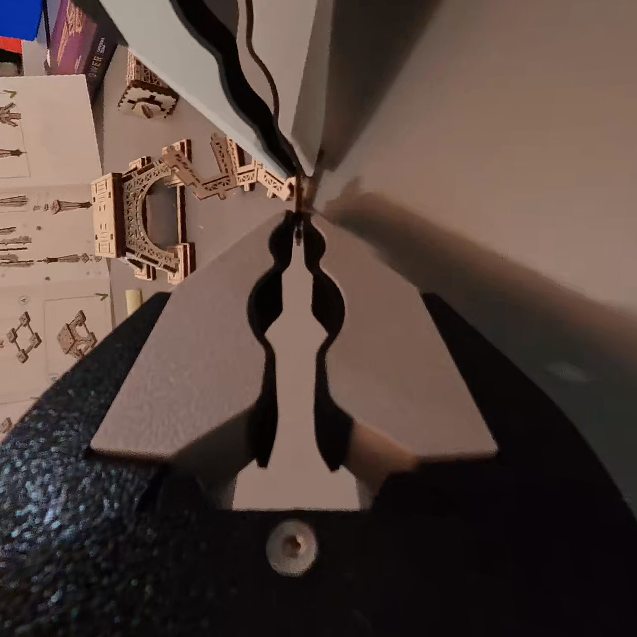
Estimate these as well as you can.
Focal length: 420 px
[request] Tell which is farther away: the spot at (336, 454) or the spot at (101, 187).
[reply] The spot at (101, 187).
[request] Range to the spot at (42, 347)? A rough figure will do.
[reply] 34 cm.
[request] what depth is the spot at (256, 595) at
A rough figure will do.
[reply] 5 cm.
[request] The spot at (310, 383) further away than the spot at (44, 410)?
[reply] Yes.
